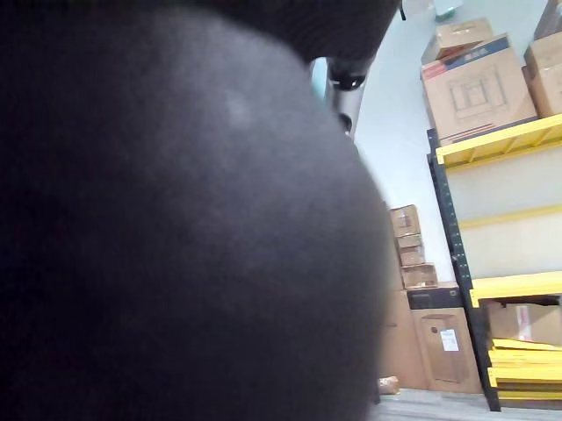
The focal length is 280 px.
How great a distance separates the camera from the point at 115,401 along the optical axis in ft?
0.170

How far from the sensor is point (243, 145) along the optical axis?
62mm

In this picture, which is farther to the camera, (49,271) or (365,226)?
(365,226)

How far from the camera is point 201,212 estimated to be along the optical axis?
58 millimetres

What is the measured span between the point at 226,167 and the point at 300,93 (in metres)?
0.029

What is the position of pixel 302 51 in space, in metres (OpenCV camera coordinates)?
(0.010, -0.048, 0.078)

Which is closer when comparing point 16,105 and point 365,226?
point 16,105

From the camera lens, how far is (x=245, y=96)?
0.064 m

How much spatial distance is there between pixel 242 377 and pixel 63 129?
0.060m

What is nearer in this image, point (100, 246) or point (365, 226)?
point (100, 246)

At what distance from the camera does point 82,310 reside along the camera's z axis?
0.171ft

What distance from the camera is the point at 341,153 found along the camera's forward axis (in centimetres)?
7.3

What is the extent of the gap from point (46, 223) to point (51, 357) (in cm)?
2.4

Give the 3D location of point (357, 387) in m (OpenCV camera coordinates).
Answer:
(0.022, 0.040, 0.068)

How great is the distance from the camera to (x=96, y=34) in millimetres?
56

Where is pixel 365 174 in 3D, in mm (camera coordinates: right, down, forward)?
(27, -13, 77)

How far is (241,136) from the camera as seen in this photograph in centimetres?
6.2

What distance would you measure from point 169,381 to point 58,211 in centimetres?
3.9

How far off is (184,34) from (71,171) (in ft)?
0.123

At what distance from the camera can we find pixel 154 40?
2.31 inches
